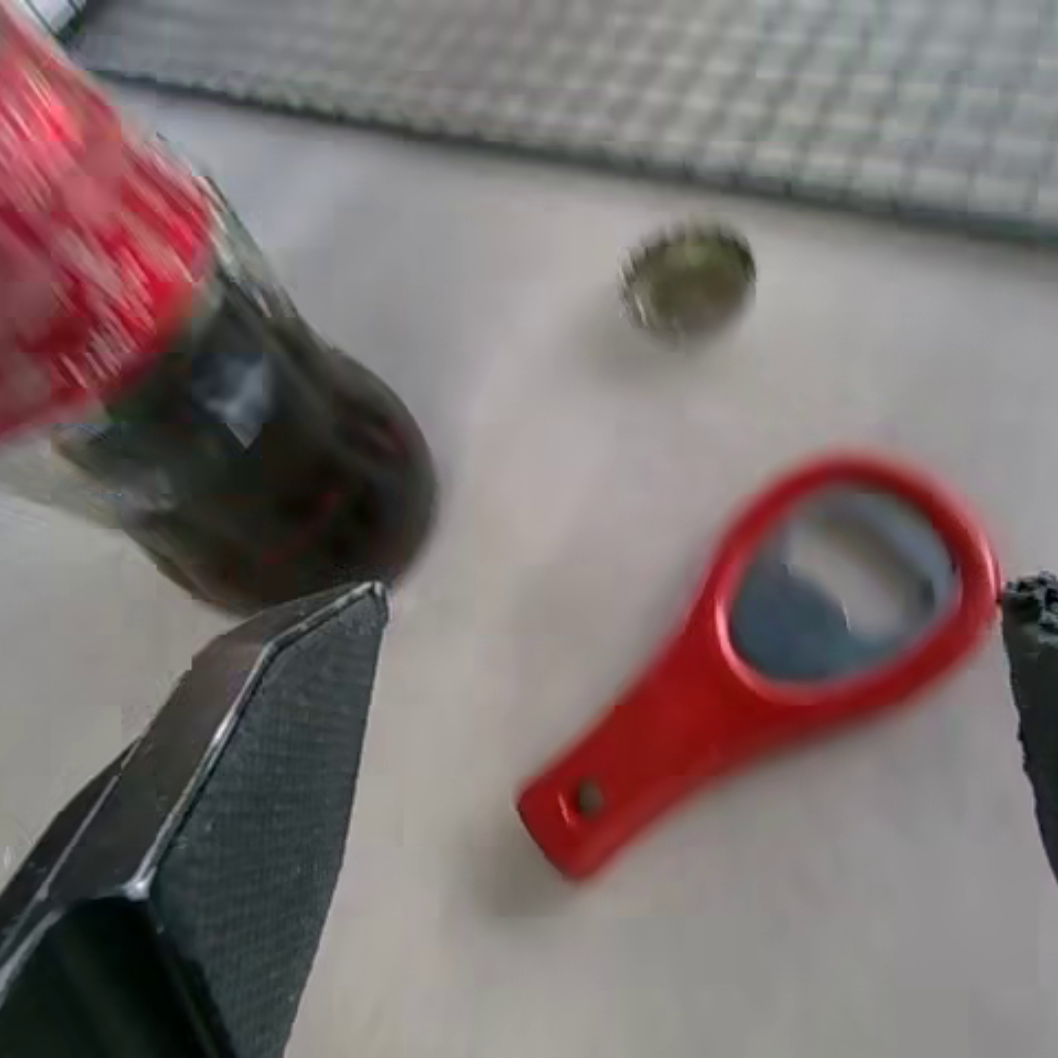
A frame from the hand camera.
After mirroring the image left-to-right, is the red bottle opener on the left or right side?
left

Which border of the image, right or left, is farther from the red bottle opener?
left

